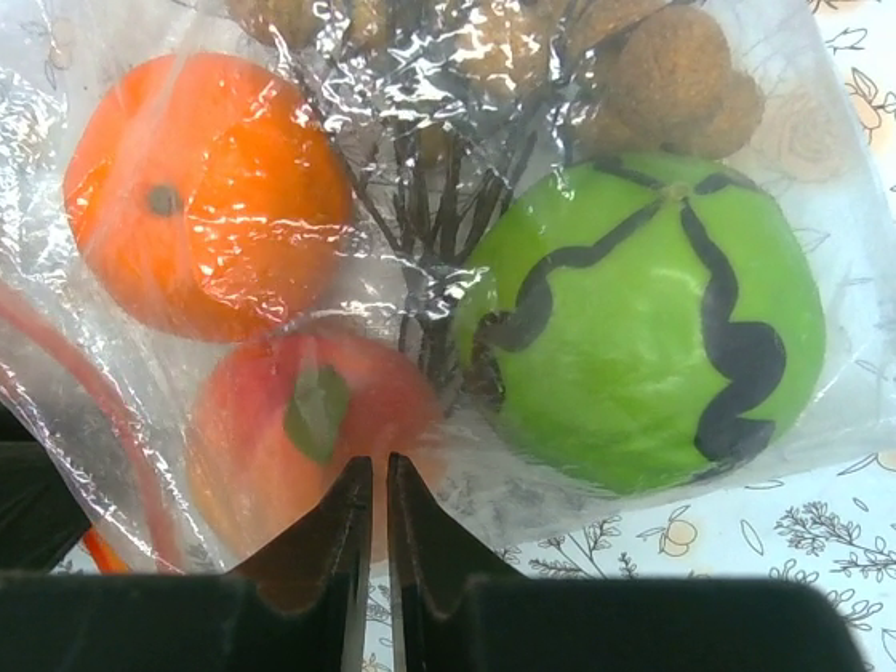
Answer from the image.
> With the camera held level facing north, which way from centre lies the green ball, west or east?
east
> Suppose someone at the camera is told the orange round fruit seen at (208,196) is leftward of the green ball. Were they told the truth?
yes
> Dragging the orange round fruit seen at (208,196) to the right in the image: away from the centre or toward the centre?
toward the centre
